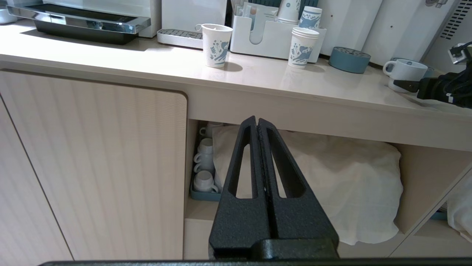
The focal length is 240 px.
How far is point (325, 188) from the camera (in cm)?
84.2
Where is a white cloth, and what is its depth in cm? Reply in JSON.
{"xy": [349, 168], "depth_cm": 83.3}
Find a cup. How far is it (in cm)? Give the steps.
Location: (217, 32)
Endpoints: (205, 64), (215, 24)
Span in the image = sqrt((215 - 205)**2 + (64 - 24)**2) = 41 px
Real span ~ 10.2 cm
Depth = focal length * real span / span in the image = 240 * 10.2 / 41 = 59.7 cm
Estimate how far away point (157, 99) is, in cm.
53.9
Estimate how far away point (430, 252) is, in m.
0.935
